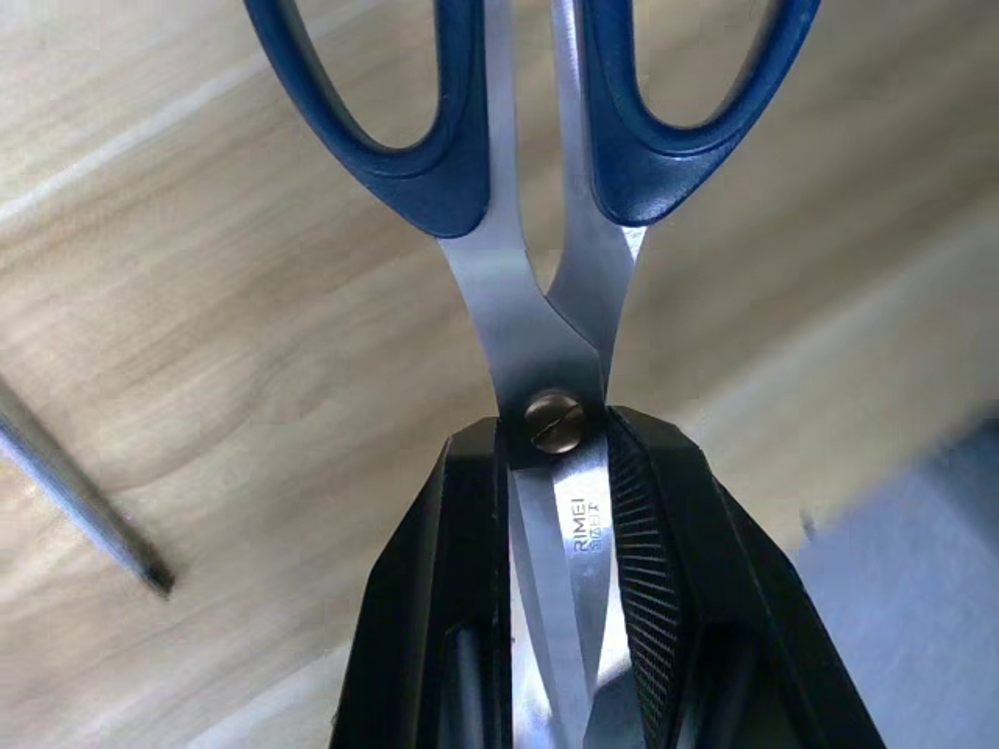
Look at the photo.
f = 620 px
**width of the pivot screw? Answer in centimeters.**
approximately 1.0 centimeters

